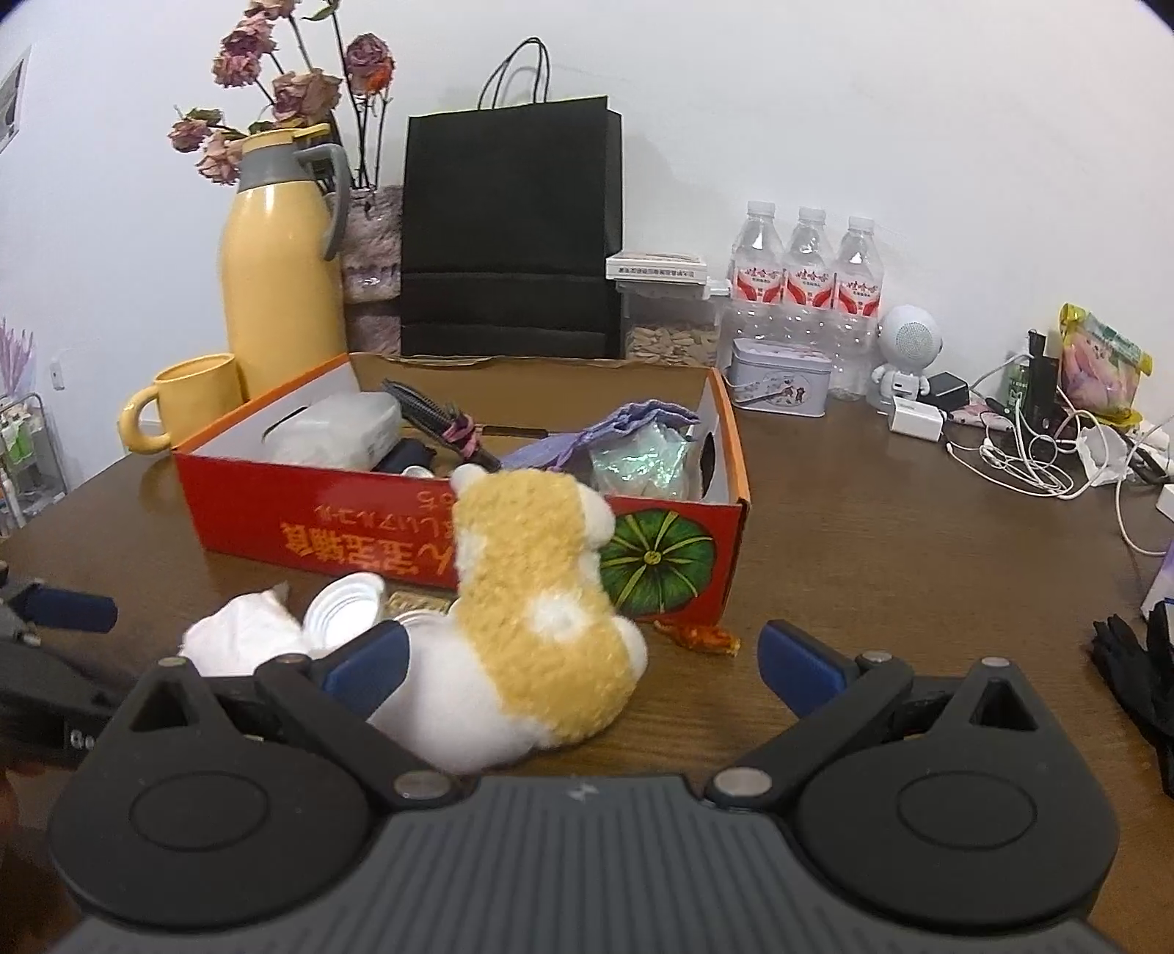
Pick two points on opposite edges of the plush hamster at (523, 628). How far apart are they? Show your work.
Real size ~ 7.1 cm
Edges: (453, 605), (644, 669)
Size in pixels = sqrt((644 - 453)**2 + (669 - 605)**2) = 201 px
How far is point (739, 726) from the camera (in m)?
0.21
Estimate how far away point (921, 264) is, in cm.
55.9
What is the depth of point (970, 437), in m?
0.52
